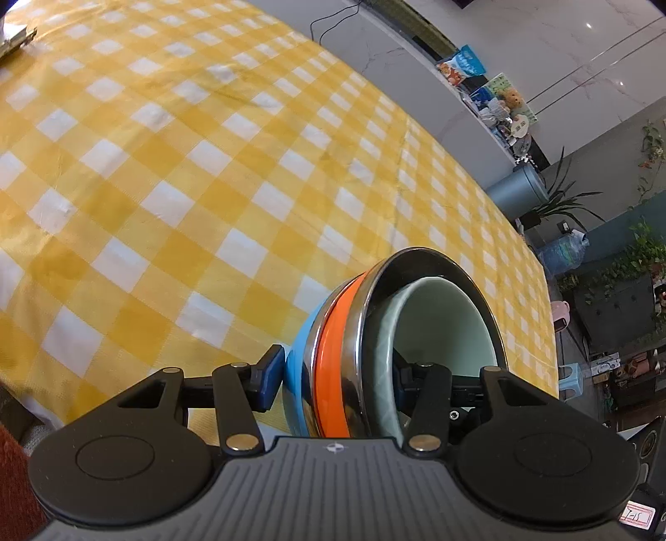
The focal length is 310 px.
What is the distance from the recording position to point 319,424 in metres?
0.100

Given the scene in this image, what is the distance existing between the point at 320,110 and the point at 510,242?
0.444m

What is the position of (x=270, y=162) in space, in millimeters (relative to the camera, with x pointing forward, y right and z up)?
(247, -53, 97)

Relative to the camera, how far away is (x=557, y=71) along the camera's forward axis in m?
1.133

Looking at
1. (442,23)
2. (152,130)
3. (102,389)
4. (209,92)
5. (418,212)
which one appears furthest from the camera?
(442,23)

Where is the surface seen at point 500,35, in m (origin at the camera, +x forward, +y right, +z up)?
(1.114, 0.909, 1.321)

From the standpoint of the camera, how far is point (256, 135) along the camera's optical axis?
0.249 metres

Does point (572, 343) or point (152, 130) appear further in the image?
point (572, 343)

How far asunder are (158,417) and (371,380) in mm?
67

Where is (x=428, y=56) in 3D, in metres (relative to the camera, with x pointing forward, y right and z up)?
(1.353, 0.529, 1.229)

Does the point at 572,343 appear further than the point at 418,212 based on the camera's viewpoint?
Yes

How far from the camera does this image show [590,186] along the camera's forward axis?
1.575 metres

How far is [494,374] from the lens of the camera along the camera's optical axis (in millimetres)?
87

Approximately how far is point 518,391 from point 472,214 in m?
0.446

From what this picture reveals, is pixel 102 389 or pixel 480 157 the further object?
pixel 480 157

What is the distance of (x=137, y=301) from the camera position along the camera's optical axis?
0.150 metres

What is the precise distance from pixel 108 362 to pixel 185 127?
0.600ft

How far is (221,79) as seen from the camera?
25.0 centimetres

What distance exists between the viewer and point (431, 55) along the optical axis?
1.367 m

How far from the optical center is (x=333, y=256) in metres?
0.249

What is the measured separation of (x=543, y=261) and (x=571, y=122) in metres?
1.123

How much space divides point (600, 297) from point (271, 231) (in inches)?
116.90

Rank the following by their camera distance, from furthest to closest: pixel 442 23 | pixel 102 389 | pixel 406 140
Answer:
pixel 442 23
pixel 406 140
pixel 102 389
